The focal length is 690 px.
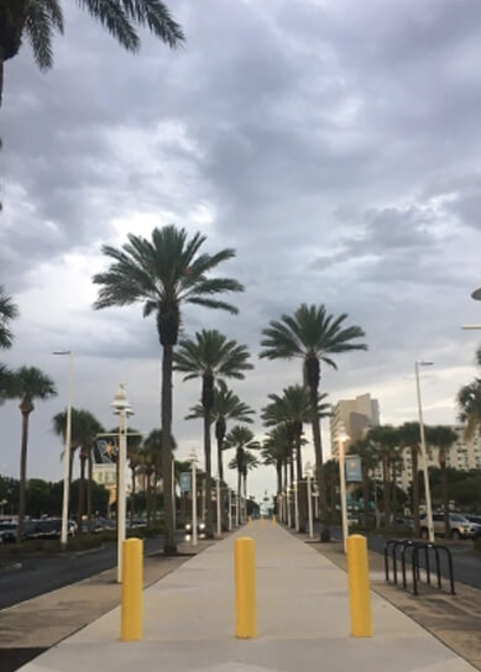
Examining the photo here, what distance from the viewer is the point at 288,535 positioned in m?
43.3

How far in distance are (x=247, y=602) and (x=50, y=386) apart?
3192 centimetres

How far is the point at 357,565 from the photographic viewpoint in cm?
802

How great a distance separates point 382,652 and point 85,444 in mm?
43221

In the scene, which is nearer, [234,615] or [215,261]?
[234,615]

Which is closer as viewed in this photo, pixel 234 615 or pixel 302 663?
pixel 302 663

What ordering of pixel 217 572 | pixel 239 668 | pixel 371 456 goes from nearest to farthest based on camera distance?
pixel 239 668, pixel 217 572, pixel 371 456

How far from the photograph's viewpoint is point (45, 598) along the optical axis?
13036 mm

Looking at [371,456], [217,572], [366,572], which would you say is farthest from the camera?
[371,456]

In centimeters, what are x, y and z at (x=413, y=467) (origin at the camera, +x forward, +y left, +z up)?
(5044, -1270, -967)

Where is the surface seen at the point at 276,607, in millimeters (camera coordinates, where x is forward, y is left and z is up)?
(10942, -571, -4314)

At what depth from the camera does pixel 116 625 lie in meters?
9.46

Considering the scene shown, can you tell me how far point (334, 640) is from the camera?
8.06 m

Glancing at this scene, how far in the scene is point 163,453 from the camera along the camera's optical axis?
86.1 ft

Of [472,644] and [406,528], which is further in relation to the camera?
[406,528]

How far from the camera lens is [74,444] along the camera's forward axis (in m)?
48.7

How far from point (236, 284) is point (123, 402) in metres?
13.2

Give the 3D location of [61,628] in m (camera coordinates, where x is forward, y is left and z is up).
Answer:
(9.44, 2.45, -3.99)

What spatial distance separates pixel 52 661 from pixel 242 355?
3391 cm

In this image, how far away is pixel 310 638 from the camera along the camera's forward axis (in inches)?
323

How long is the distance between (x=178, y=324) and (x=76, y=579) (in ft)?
36.2

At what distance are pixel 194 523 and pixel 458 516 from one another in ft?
60.0

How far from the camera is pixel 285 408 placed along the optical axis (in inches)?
2196
